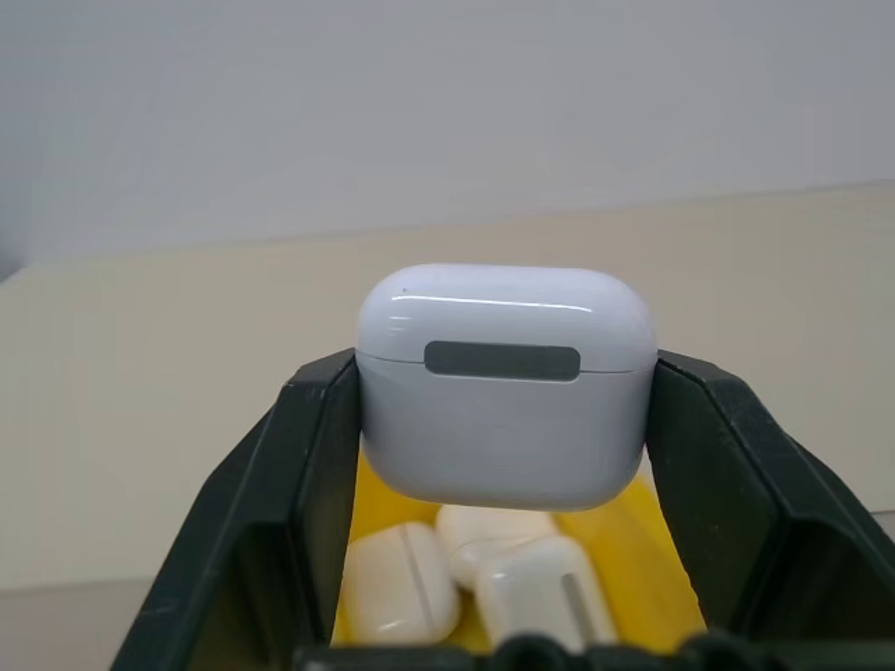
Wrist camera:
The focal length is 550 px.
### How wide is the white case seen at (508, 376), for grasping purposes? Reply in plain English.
Just about 4.6 cm.

